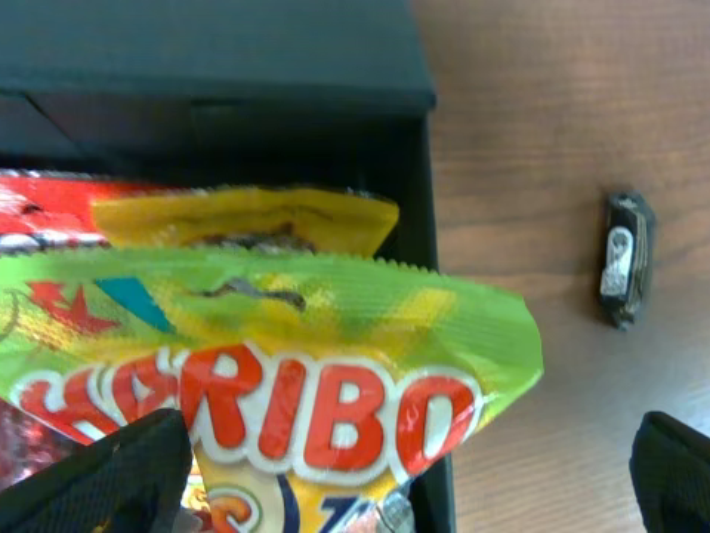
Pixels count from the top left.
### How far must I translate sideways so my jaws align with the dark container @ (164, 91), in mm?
left by 70

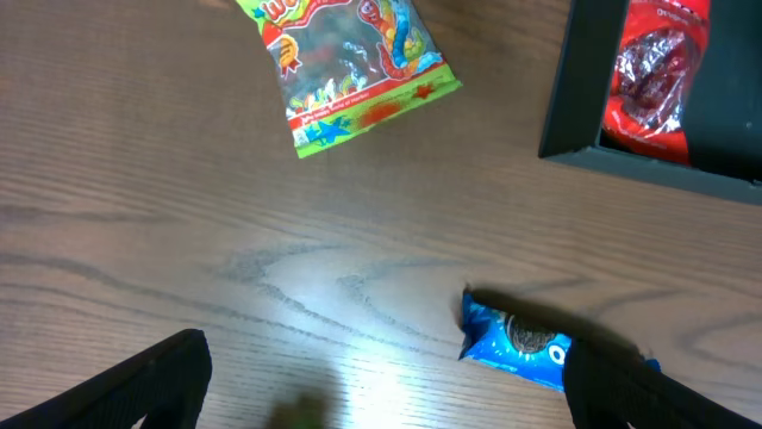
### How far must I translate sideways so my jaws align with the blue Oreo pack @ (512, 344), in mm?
right by 100

